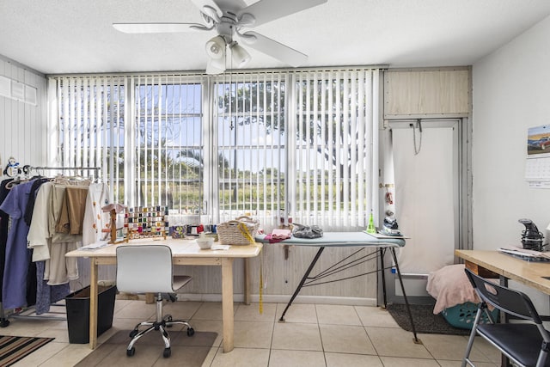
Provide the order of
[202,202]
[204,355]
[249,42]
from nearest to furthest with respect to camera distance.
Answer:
1. [249,42]
2. [204,355]
3. [202,202]

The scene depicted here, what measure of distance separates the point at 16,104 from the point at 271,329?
380 centimetres

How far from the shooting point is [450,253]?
3.22 metres

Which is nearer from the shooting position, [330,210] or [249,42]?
[249,42]

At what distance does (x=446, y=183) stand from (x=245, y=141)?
8.06ft

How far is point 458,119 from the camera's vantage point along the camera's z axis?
3.28 m

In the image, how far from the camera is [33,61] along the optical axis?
10.2ft

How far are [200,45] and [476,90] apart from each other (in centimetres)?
312

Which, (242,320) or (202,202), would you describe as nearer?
(242,320)

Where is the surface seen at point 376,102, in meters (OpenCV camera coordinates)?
(1.21, -0.96, 3.25)

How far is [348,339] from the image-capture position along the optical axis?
8.25 feet

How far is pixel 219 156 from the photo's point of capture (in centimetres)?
337

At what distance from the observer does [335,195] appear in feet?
10.8

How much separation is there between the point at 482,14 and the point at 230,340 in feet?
11.2

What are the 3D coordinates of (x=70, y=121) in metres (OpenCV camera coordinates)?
(-2.62, -0.79, 3.49)

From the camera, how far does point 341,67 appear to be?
3283 mm

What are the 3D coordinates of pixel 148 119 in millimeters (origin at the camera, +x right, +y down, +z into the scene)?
(-1591, -809, 3434)

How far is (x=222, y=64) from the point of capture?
6.23 ft

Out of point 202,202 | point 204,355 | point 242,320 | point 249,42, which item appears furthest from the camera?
point 202,202

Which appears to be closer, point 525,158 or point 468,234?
point 525,158

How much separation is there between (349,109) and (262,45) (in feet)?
5.60

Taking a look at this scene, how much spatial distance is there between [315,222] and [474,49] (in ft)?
8.13

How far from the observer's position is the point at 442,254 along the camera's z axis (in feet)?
10.6
